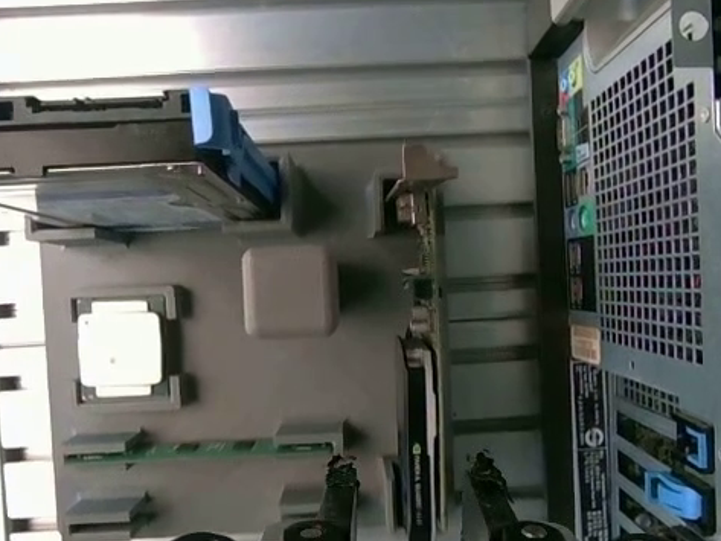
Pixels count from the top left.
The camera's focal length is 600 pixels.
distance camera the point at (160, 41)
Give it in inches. 13.3 inches.
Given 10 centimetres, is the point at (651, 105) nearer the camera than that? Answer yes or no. No.
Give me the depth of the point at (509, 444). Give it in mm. Maybe 327 millimetres.
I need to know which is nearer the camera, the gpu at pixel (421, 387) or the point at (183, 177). The point at (183, 177), by the look of it.
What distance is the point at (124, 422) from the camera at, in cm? 32.3 centimetres or so.
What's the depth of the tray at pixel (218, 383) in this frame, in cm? The depth is 32.5 centimetres.
